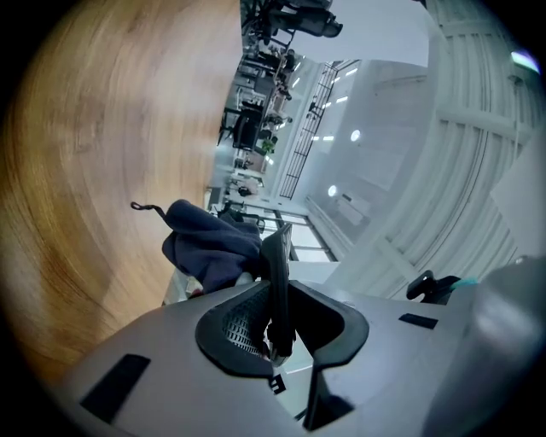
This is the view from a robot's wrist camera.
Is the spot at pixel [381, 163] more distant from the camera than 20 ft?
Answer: no
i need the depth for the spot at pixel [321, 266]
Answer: 12.1 ft
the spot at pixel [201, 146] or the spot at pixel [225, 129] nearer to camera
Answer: the spot at pixel [201, 146]
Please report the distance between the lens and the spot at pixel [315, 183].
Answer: 23.6 ft
